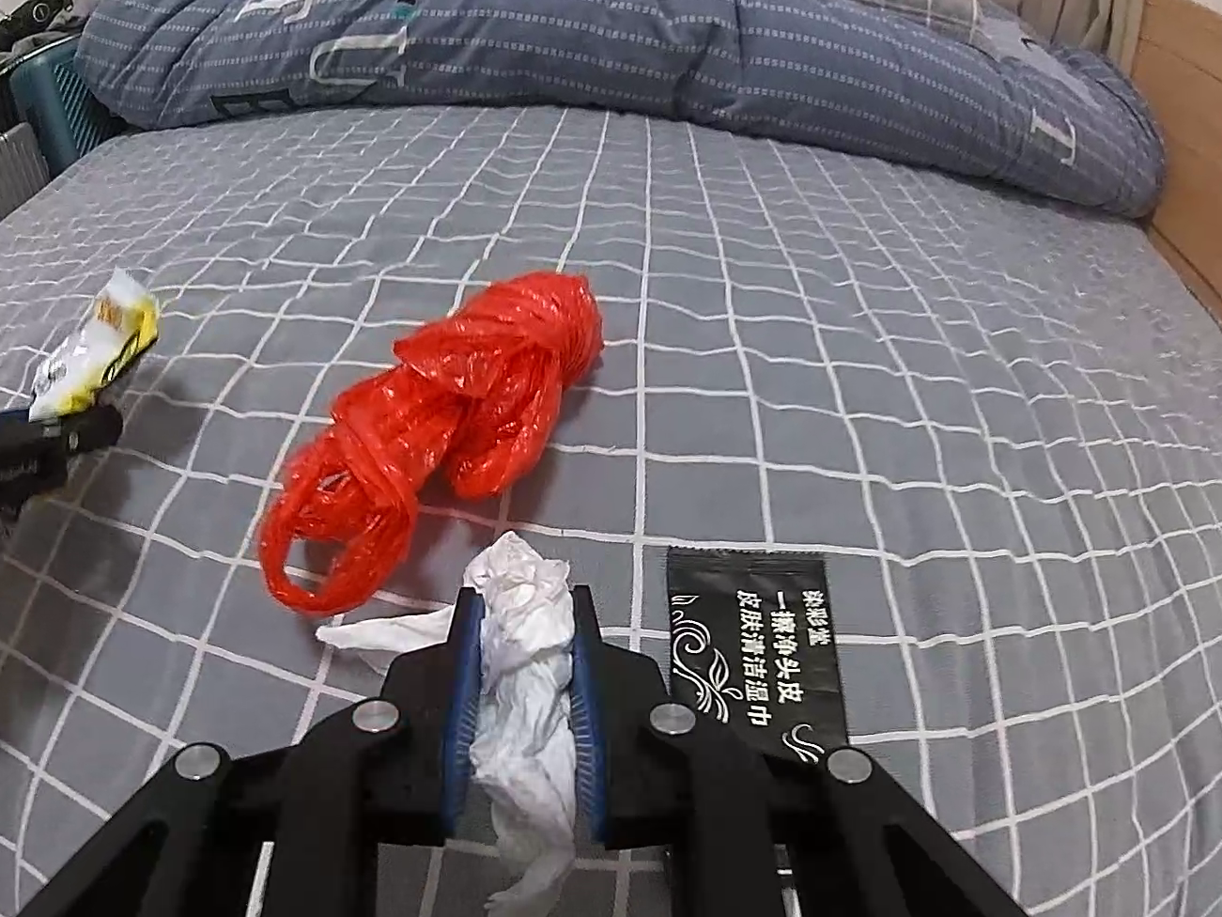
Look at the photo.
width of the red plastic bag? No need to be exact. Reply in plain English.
Something like 5cm.
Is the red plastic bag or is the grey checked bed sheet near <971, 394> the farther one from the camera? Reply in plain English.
The grey checked bed sheet is further away.
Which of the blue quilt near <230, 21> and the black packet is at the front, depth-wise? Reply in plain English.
I'd say the black packet.
